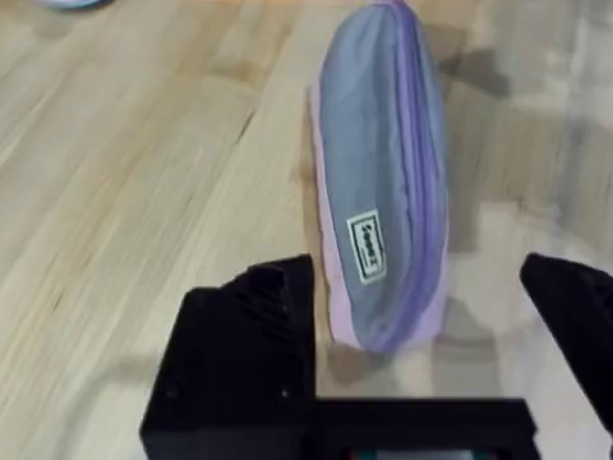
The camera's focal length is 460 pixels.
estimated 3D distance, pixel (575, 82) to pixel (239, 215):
12 inches
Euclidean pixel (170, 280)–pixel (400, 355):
6 inches
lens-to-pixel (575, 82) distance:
15 inches
